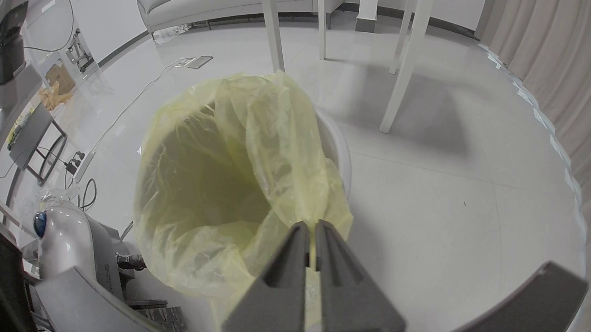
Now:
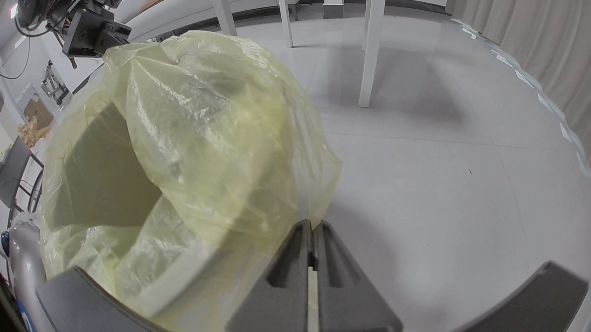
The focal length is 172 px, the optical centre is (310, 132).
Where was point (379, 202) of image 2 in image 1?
[384, 217]
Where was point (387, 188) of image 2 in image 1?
[391, 206]
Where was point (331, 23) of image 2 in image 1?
[362, 36]
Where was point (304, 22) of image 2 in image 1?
[337, 32]
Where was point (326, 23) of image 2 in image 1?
[357, 35]
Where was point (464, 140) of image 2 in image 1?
[465, 175]
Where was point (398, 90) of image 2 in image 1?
[416, 119]
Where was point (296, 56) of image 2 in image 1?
[327, 70]
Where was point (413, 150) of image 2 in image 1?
[419, 178]
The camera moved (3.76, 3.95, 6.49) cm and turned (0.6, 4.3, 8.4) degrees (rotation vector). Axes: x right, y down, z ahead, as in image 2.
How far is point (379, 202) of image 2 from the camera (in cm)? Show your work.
Match in image 1: (384, 217)
Lens distortion: too large to triangulate
Depth ≈ 27.1 cm
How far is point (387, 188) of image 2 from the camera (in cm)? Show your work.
Match in image 1: (391, 206)
Lens distortion: too large to triangulate
Depth ≈ 28.6 cm
